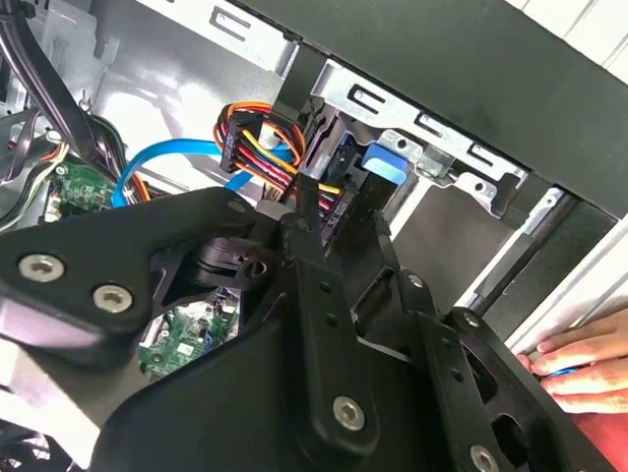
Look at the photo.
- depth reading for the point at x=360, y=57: 12 cm
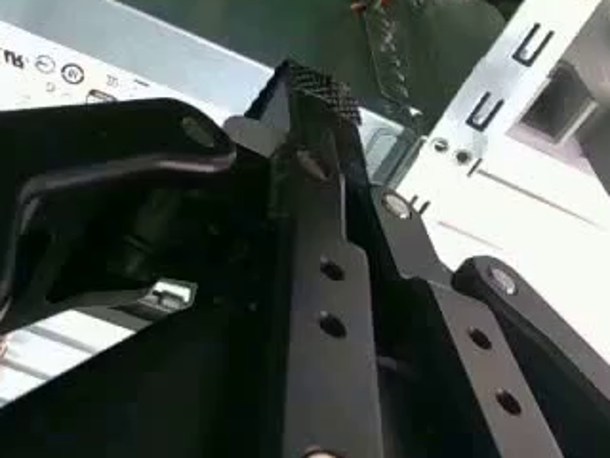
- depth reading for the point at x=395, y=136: 22 cm
